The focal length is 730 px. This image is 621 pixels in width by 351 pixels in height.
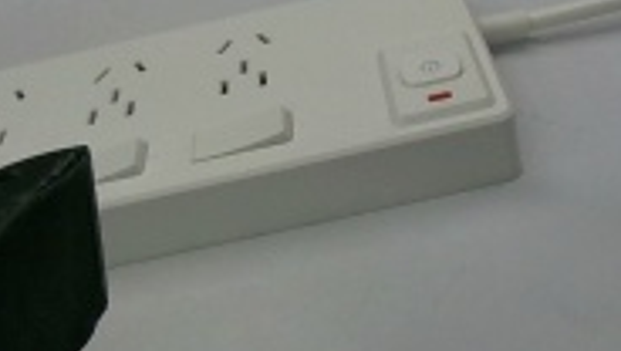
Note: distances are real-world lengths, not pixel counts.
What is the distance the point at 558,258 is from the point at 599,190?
0.026m

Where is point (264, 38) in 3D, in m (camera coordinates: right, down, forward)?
(-0.015, -0.047, 0.250)

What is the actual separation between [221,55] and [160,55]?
0.93 inches

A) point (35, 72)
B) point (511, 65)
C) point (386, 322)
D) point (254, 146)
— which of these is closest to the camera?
point (386, 322)

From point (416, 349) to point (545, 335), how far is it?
3.1 centimetres

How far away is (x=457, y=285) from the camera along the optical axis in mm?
189

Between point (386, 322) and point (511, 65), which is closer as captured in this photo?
point (386, 322)

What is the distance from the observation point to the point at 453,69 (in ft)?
0.687

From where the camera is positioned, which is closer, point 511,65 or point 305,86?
point 305,86

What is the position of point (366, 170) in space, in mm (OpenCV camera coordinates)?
(16, -2, 205)

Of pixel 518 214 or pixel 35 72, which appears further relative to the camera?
pixel 35 72

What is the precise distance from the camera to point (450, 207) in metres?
0.208

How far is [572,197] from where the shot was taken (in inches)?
7.86

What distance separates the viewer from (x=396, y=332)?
0.604ft

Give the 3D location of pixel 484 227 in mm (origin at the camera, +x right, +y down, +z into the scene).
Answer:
(48, 14, 200)

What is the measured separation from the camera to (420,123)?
0.657ft

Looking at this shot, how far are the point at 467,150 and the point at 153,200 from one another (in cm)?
8.8

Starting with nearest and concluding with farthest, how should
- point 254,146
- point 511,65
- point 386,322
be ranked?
point 386,322 → point 254,146 → point 511,65

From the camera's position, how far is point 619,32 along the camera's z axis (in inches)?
9.65

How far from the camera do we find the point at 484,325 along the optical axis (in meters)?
0.179

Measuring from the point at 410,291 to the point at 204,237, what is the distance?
0.064m

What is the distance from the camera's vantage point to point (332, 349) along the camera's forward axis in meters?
0.185

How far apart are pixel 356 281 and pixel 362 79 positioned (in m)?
0.062
